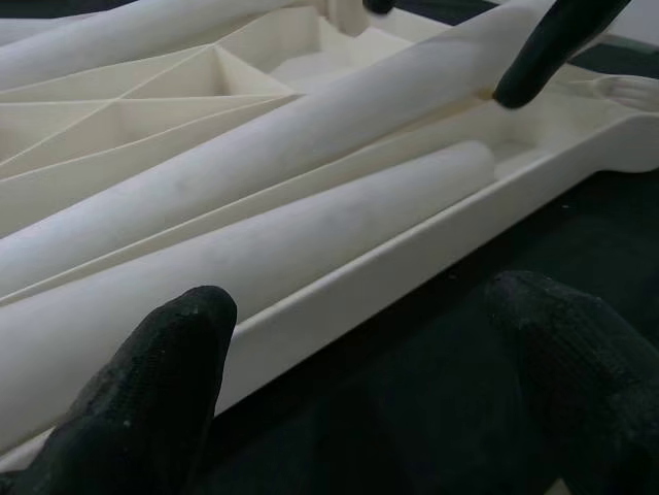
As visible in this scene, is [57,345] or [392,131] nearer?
[57,345]

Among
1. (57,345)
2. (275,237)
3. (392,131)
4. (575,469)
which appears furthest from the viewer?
(392,131)

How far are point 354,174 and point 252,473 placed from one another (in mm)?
120

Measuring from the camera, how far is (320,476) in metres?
0.141

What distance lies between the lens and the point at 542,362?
7.4 centimetres

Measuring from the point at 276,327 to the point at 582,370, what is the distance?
0.296 ft

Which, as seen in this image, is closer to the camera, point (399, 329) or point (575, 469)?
point (575, 469)

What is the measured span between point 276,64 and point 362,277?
0.838 ft

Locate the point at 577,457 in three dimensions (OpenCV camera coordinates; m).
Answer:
(0.038, 0.032, 0.066)

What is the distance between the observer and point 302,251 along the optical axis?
147 millimetres

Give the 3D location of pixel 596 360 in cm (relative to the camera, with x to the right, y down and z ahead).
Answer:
(4.0, 1.7, 6.4)

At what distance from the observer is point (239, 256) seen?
0.446ft

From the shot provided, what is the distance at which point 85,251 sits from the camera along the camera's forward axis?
13.9 centimetres

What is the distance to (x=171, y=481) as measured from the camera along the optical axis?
0.213ft

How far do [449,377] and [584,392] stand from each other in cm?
10.3

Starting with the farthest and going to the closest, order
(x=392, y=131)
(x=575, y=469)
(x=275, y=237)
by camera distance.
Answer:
(x=392, y=131)
(x=275, y=237)
(x=575, y=469)

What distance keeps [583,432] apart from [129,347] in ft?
0.241

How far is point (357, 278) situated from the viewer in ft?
0.490

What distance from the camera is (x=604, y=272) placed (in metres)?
0.196

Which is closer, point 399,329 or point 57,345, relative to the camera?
point 57,345

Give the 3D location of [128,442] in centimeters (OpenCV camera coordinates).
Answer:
(-2.9, 2.7, 5.8)

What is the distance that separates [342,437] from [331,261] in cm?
6.3

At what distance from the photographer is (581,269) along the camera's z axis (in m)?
0.198
